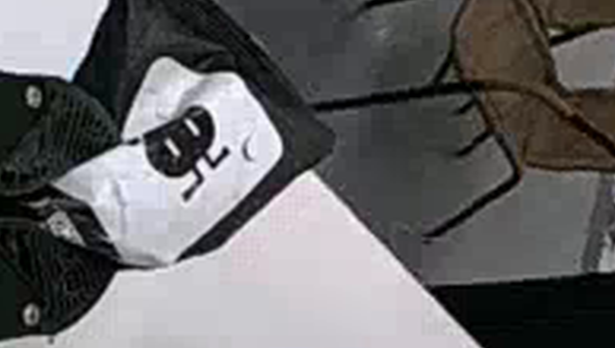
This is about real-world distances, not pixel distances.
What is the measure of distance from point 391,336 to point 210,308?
0.198 meters

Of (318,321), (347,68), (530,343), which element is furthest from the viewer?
(347,68)

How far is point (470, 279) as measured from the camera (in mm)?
2048

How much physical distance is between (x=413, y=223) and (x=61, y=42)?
1.533 m

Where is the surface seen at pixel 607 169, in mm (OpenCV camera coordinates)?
(669, -10, 1506)

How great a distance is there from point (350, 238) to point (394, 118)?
1.376m

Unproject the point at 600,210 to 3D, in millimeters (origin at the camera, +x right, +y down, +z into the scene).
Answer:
(1198, 150, 2750)

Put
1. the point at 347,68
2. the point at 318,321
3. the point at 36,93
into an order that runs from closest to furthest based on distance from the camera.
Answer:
the point at 36,93
the point at 318,321
the point at 347,68

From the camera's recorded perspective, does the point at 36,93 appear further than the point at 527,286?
No

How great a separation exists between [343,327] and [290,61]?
121.2 centimetres

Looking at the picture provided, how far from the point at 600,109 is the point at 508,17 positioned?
0.326m

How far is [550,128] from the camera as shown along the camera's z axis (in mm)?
1649

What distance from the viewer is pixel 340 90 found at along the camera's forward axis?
182.9cm

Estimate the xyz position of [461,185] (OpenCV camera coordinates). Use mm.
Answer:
(476, 36, 2106)

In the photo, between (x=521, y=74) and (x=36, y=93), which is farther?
(x=521, y=74)

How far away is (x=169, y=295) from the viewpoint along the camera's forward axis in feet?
1.595

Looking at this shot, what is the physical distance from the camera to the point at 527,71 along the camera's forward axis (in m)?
1.664

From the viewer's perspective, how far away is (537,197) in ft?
7.949

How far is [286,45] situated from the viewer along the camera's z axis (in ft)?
5.692

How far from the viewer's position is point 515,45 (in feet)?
5.372

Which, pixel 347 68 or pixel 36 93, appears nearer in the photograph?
pixel 36 93

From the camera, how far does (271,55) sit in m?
1.697

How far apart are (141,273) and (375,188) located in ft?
4.573
